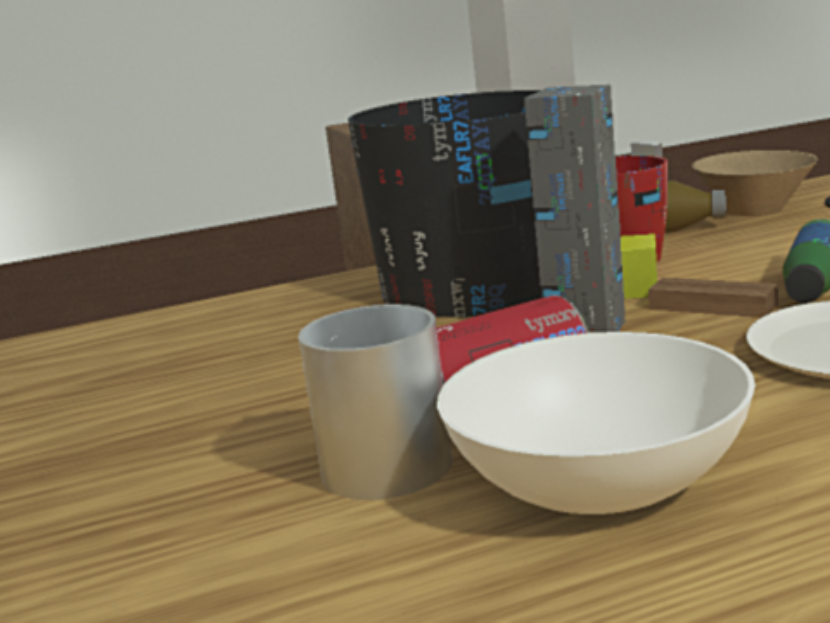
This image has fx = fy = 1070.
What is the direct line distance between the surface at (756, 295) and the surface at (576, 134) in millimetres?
206
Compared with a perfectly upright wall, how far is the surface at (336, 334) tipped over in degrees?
0
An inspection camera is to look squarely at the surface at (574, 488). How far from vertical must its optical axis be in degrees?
60
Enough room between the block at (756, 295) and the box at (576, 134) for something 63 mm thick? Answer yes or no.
no
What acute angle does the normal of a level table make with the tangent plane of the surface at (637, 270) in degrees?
0
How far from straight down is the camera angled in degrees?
73
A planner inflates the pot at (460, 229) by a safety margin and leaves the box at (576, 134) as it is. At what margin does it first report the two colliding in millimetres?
47
